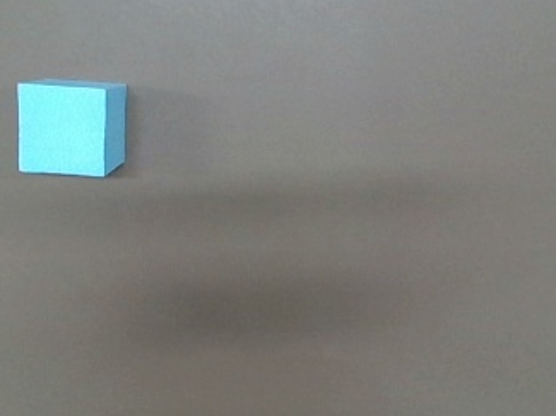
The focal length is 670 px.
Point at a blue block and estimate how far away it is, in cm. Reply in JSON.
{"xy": [69, 120], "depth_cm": 44.7}
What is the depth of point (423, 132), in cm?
50.2
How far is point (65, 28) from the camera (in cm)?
48.2
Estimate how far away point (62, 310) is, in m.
0.537
